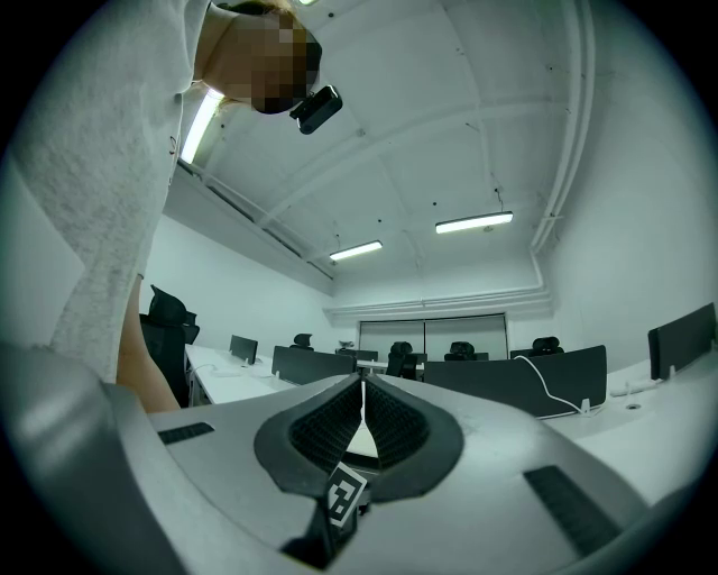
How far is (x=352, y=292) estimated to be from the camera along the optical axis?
4.61m

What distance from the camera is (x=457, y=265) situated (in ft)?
11.28

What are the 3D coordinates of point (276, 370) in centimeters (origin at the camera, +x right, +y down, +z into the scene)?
(-60.4, 61.2, 108.7)

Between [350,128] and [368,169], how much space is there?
2.101 feet

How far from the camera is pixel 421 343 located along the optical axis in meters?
3.58

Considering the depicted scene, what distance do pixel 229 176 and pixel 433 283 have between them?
4628mm

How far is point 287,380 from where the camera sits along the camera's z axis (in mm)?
1001

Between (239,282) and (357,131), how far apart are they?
123.34 inches

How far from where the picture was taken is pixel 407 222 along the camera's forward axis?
2986 mm

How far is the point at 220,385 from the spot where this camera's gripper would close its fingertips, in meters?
0.97

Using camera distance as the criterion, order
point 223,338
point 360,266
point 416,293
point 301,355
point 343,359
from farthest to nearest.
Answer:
point 360,266
point 416,293
point 223,338
point 301,355
point 343,359

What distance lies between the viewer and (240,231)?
9.728 feet

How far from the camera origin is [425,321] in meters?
3.69

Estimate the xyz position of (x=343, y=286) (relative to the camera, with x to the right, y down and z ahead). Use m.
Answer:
(-0.455, 0.034, 4.840)

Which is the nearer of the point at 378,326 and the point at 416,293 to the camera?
the point at 416,293

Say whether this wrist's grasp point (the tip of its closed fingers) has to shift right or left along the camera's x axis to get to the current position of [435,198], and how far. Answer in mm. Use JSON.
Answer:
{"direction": "right", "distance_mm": 1289}

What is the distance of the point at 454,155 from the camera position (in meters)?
1.79

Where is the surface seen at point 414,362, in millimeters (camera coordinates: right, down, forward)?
(918, 1281, 2630)

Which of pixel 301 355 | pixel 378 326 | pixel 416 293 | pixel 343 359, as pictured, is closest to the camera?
pixel 343 359

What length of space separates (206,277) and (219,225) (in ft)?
3.49

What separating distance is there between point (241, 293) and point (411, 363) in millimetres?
3324

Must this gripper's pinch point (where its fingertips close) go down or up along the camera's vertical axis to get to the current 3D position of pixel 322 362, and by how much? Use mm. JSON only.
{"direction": "down", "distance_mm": 389}

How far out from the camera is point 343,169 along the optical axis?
2091 mm

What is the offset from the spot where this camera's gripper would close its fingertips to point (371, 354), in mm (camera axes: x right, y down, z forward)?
(273, 1442, 3434)

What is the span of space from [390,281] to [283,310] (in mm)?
2612

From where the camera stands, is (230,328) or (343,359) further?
(230,328)
